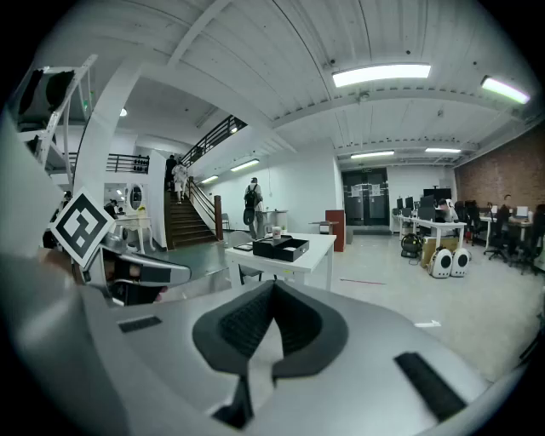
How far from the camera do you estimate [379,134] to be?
2.426 meters

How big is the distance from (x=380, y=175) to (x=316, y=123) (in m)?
3.380

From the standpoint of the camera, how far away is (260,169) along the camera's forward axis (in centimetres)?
424.8

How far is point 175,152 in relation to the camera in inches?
164.37

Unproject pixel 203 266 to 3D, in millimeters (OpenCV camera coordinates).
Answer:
(-1126, 750, 1772)

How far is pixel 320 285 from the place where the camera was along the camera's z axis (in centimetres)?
160.2

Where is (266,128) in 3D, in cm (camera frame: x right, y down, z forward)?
(-17.7, -185.3, 230.3)

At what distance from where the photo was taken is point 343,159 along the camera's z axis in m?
3.932

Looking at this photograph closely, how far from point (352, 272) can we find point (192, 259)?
2.856 m

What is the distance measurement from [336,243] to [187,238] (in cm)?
392.5

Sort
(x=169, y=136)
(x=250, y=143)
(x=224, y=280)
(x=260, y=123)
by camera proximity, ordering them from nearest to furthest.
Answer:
(x=224, y=280)
(x=260, y=123)
(x=250, y=143)
(x=169, y=136)

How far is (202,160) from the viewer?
4.075 m

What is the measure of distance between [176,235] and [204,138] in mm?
3749

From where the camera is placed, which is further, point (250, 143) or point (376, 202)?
point (376, 202)

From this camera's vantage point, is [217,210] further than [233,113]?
Yes

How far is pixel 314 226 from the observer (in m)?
3.380

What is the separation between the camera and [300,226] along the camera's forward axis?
3.598 meters

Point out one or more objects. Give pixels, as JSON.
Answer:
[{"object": "box", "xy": [280, 248]}]
